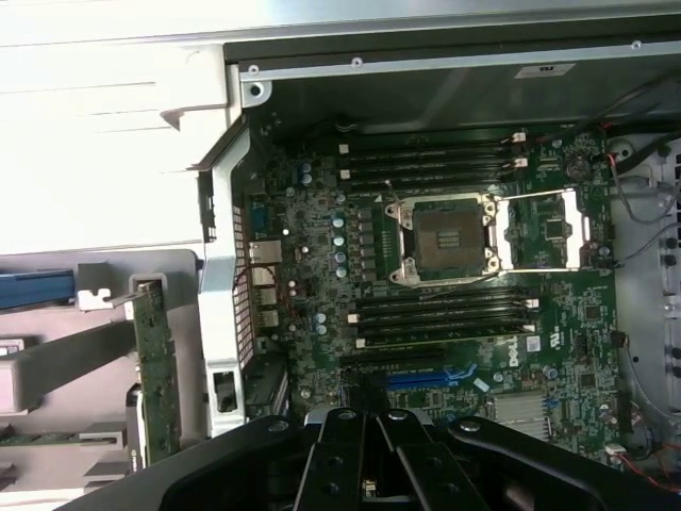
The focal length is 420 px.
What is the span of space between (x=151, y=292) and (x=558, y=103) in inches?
13.06

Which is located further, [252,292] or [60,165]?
[60,165]

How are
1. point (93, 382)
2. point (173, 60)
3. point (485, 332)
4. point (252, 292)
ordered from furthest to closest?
point (93, 382) > point (485, 332) > point (252, 292) > point (173, 60)

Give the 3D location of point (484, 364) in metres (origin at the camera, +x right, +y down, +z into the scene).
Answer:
(0.124, 0.089, 0.356)

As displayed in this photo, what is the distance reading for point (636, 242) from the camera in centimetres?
36.4

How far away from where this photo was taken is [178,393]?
352mm

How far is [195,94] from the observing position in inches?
7.82

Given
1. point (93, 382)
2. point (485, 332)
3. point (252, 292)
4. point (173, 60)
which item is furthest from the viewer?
point (93, 382)

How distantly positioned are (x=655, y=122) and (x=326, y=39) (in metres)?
0.321

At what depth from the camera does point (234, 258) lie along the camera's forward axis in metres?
0.216

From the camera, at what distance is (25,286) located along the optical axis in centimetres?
27.4

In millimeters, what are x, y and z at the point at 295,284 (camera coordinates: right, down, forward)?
(-36, 20, 344)

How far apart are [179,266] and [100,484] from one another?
0.196 meters

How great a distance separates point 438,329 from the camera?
352 mm

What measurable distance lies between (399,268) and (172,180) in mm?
211

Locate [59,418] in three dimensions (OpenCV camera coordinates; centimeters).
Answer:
(-24.6, 13.9, 36.4)

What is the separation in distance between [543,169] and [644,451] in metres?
0.260

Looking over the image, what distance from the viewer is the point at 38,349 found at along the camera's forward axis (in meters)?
0.251

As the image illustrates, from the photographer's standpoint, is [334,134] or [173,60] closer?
[173,60]

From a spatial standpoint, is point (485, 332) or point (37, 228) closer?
point (485, 332)

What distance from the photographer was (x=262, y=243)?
1.051 ft

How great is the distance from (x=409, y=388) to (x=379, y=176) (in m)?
0.179

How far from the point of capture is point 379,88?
0.233 metres
